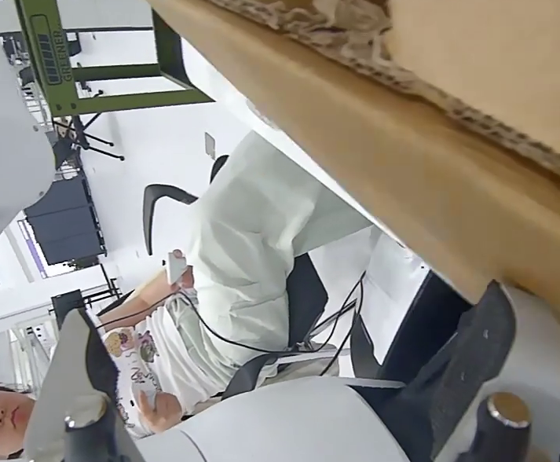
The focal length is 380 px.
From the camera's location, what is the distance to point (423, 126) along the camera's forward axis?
0.07 m

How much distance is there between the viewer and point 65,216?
17.173 feet

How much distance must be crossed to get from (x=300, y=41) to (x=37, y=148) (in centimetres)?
39.2

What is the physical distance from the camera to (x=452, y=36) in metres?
0.07

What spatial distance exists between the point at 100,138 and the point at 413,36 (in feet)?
14.82

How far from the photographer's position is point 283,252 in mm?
659

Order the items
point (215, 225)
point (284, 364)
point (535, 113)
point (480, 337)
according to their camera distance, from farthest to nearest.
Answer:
1. point (284, 364)
2. point (215, 225)
3. point (480, 337)
4. point (535, 113)

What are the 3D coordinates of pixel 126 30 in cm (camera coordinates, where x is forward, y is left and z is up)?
(168.4, 63.9, 82.9)

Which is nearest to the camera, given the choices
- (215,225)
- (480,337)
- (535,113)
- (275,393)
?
(535,113)

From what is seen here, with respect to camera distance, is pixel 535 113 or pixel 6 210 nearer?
pixel 535 113

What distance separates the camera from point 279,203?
610 mm

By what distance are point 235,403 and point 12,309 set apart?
21.731 ft

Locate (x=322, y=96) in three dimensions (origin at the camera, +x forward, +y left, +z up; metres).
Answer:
(0.100, -0.010, 0.034)

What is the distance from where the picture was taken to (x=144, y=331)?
0.92 metres

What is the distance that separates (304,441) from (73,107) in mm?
721

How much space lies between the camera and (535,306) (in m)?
0.08

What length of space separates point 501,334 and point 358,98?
2.43 inches

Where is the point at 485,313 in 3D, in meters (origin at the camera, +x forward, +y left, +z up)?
(0.088, -0.051, -0.020)

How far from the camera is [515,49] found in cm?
5.9

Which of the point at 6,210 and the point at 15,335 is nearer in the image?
the point at 6,210

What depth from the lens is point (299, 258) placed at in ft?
2.34

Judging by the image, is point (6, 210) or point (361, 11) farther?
point (6, 210)
